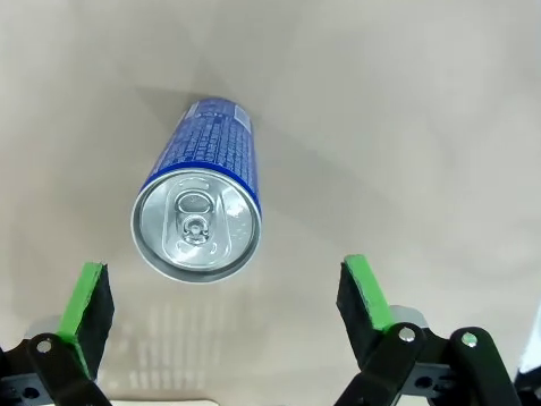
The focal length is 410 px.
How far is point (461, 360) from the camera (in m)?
0.079
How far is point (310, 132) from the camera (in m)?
0.276
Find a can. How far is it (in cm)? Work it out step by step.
Pixel: (197, 212)
Edges: (141, 189), (258, 189)
Apparent size = 258 - 141 = 117 px
Actual size: about 4.6 cm
Depth = focal length * actual size / apparent size = 410 * 4.6 / 117 = 16.1 cm
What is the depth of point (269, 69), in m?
0.262
